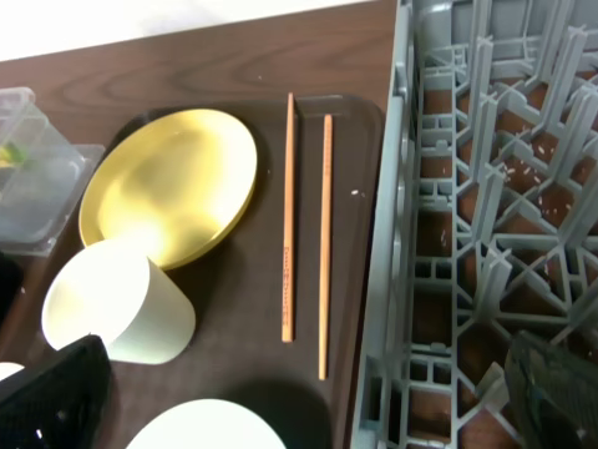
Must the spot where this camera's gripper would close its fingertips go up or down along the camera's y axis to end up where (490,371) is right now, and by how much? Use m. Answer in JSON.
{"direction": "down", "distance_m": 0.041}

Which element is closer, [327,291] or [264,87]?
[327,291]

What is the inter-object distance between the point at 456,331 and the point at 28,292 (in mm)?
383

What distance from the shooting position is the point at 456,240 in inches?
11.14

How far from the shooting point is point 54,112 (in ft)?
1.789

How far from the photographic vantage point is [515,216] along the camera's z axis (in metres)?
0.279

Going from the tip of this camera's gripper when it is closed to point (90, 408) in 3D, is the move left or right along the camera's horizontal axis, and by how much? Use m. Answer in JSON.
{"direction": "left", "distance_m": 0.046}

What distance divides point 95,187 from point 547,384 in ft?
1.391

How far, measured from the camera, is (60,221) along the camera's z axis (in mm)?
418

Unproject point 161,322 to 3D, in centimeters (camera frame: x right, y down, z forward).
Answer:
(-9.2, 6.5, 26.9)

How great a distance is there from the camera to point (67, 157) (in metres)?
0.436

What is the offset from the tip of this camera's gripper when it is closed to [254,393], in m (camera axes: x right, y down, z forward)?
(-0.030, 0.082, 0.184)

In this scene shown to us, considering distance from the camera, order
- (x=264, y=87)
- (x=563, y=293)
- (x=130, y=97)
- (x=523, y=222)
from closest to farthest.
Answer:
(x=563, y=293)
(x=523, y=222)
(x=264, y=87)
(x=130, y=97)

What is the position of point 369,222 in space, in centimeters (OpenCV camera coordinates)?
(5.6, -0.2, 32.1)

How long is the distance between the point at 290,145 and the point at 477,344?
0.226 meters

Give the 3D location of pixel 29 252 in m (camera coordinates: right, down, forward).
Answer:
(-0.273, 0.028, 0.406)

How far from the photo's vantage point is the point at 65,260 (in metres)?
0.391

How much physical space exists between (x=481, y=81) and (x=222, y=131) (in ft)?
0.781

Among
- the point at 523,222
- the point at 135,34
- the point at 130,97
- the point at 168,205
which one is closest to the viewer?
the point at 523,222

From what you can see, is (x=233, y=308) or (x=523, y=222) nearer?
(x=523, y=222)

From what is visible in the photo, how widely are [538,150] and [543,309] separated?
0.129 metres

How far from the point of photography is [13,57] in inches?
26.32

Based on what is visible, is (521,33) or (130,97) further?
(130,97)

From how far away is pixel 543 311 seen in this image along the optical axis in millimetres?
247

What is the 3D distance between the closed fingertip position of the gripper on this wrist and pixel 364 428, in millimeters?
90

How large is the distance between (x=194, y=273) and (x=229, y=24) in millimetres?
365

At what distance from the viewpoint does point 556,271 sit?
0.254 meters
